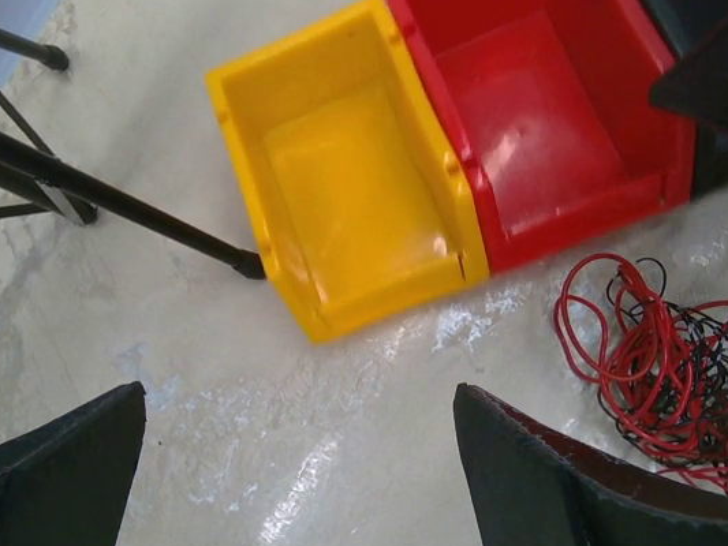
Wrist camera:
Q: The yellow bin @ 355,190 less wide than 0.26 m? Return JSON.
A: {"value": true}
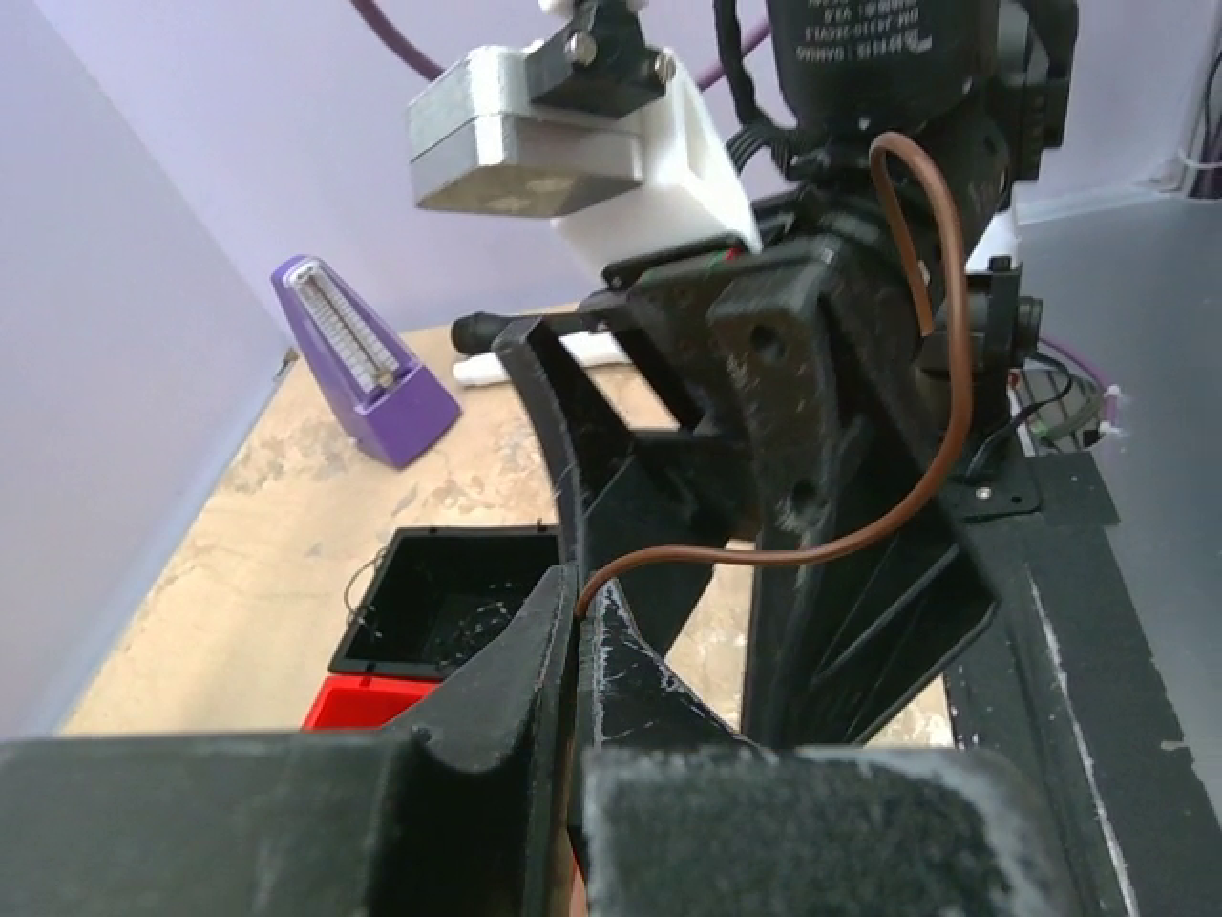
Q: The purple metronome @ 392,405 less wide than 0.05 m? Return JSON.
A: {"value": false}
